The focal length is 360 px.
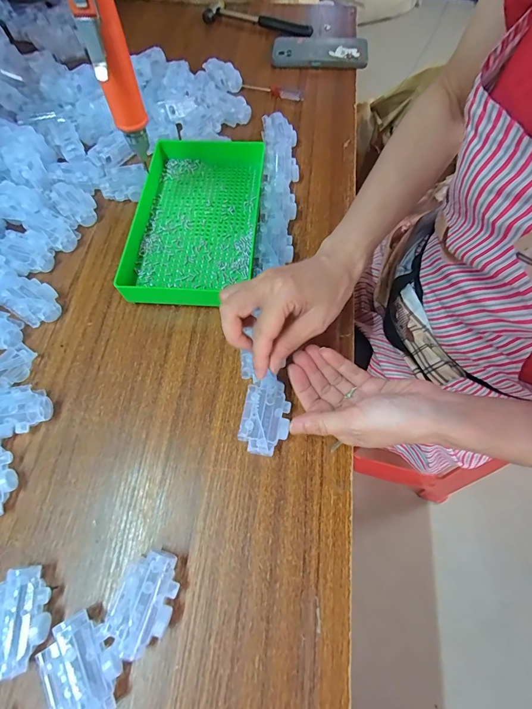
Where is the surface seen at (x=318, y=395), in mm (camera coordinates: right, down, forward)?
(48, 38, 332)

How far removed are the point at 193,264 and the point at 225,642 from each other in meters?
0.362

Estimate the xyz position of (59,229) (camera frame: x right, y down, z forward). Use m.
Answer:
(-0.244, -0.147, 0.422)

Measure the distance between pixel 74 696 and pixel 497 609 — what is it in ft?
3.138

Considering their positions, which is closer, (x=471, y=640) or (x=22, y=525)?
(x=22, y=525)

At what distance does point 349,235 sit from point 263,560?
0.297 m

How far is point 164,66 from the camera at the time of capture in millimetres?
565

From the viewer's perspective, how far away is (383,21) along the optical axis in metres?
1.991

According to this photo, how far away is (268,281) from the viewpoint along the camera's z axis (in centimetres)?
29.3

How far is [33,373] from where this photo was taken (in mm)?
378

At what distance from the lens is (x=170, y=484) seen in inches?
12.99

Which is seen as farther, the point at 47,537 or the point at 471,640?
the point at 471,640

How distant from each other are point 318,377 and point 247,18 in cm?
75.1

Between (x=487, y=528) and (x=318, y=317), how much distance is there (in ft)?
2.990

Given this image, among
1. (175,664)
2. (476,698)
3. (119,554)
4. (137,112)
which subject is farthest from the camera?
(476,698)

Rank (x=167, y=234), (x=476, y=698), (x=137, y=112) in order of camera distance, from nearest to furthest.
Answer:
(x=137, y=112) → (x=167, y=234) → (x=476, y=698)

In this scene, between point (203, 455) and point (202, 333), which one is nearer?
point (203, 455)

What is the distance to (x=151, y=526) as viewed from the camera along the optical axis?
313mm

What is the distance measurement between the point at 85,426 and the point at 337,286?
0.274 m

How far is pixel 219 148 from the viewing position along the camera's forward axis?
18.97 inches

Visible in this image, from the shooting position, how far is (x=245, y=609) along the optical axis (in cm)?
28.8

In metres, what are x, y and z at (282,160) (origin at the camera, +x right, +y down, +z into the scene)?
(0.022, -0.259, 0.476)

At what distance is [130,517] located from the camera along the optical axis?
31.8 cm
